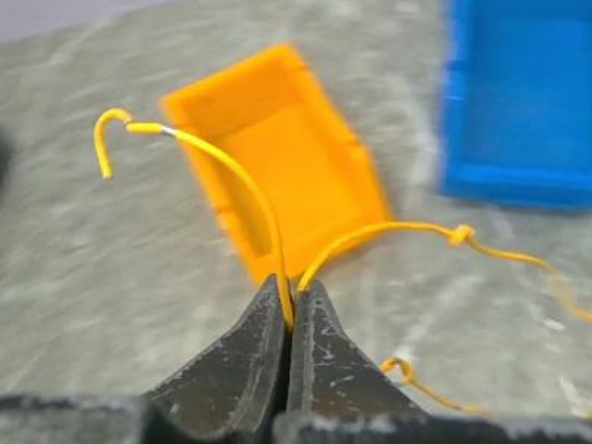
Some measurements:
Camera distance of the spot at column 80, row 285? [mm]
561
depth from camera for the spot at column 290, row 95
[mm]
592
How far are the spot at column 73, row 77 and the spot at column 549, row 392 from each other? [mm]
540
need distance the spot at column 80, row 285 to the spot at column 140, row 61
[mm]
246
Tell me how far it is between the spot at column 290, row 95 and the spot at column 33, row 57. [mm]
296
